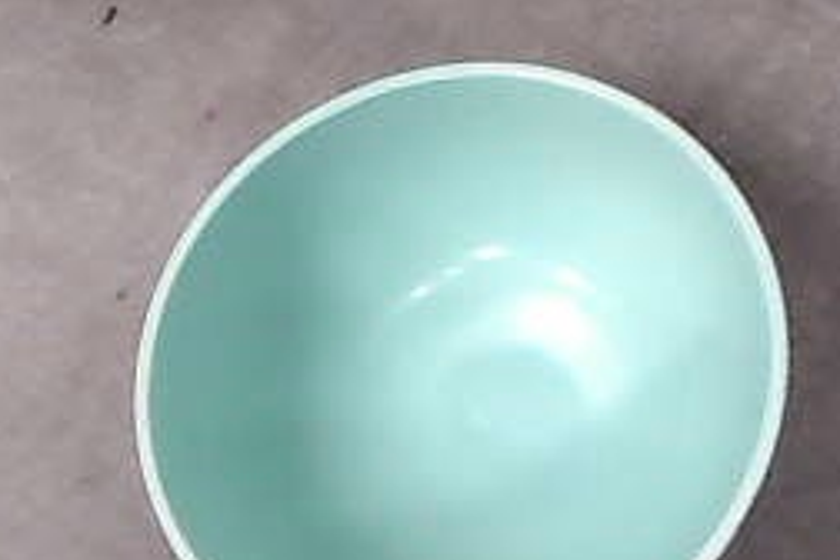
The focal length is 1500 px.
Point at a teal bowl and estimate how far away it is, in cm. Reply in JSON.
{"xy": [465, 361], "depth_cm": 32.4}
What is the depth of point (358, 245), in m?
0.314
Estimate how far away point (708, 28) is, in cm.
32.9
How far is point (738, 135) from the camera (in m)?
0.322
